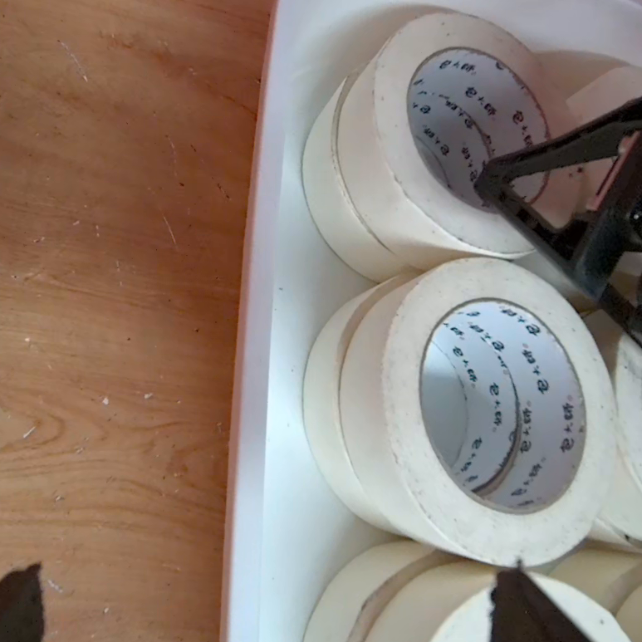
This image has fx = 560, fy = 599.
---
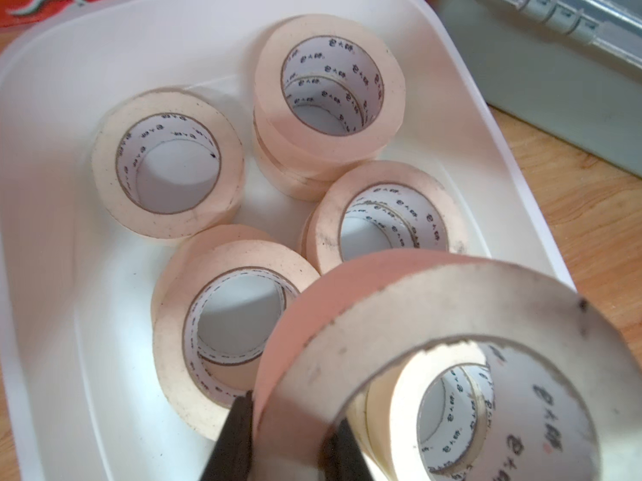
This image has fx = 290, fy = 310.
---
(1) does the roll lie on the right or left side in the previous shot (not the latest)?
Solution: Right.
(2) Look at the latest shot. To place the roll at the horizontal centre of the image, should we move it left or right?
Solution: Right.
